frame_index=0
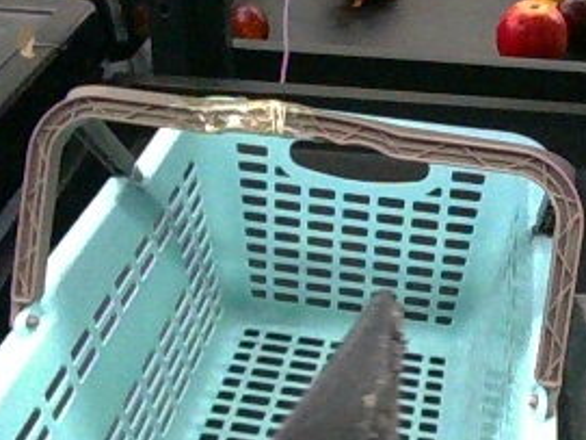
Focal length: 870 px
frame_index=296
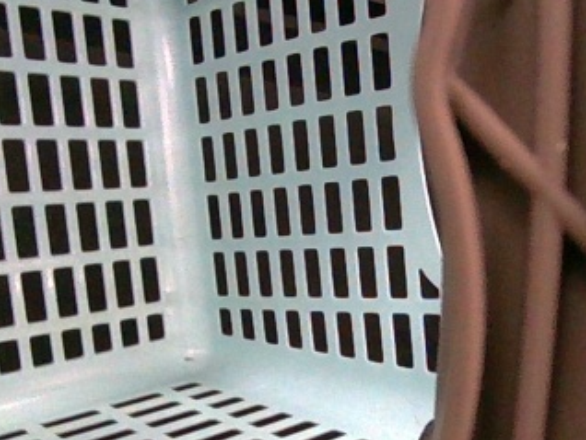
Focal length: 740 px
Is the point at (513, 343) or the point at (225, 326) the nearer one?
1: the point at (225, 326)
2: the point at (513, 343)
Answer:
2
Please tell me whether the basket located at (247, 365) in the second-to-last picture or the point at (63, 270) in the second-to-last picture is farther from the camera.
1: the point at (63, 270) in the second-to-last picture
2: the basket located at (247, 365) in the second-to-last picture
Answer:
2
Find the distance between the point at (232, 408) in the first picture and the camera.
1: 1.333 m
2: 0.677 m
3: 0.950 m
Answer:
2
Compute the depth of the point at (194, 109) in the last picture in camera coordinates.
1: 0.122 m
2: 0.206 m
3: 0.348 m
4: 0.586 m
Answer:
3
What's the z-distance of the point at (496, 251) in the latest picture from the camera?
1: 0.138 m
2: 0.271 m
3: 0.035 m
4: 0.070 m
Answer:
4
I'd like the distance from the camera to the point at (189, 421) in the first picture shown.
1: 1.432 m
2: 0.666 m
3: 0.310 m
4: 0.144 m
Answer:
2
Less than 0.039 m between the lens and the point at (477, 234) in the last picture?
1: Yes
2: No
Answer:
2
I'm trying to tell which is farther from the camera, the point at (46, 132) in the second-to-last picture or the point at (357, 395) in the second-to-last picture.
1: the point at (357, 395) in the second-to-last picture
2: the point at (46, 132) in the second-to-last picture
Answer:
2
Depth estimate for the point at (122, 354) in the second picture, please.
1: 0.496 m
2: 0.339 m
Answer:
2
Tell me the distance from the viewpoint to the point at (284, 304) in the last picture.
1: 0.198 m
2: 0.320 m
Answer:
2
